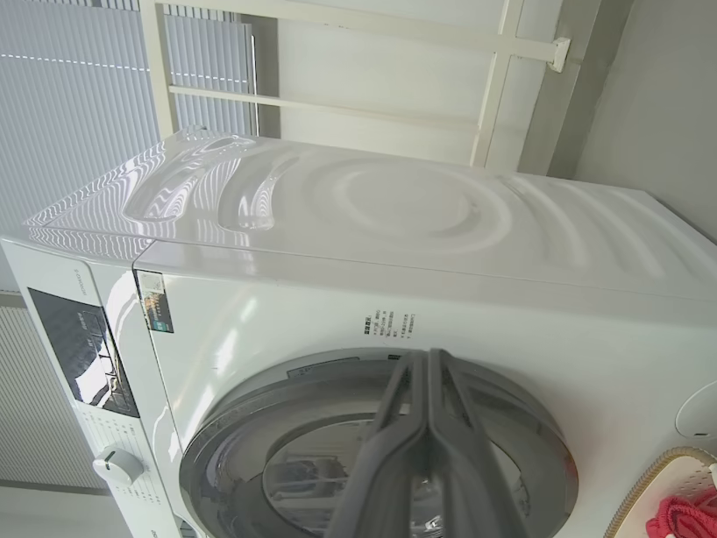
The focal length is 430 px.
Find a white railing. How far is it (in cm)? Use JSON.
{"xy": [501, 42], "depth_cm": 102.1}
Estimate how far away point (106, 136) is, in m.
1.199
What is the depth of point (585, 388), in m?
0.452
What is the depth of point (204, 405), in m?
0.463
